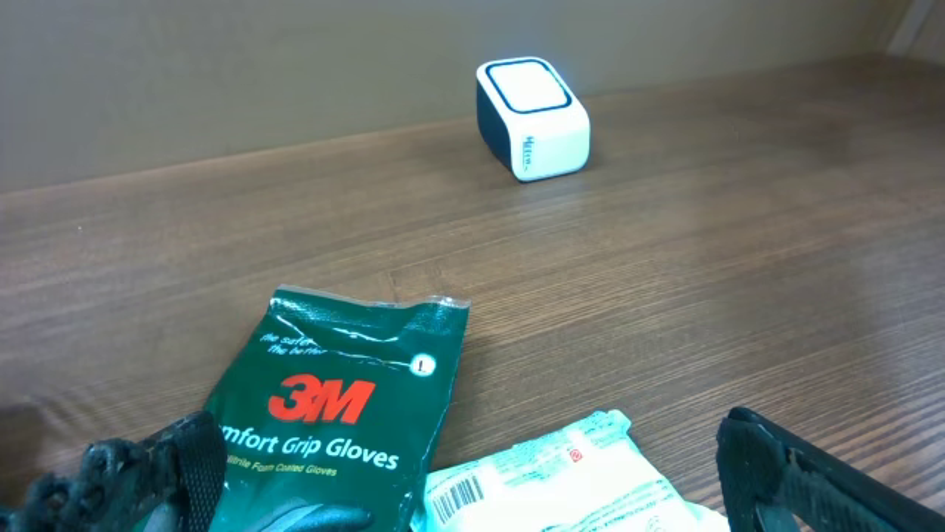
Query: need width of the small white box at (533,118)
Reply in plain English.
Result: Just about 0.113 meters.
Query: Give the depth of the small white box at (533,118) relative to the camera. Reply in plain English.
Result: It's 0.461 meters away.
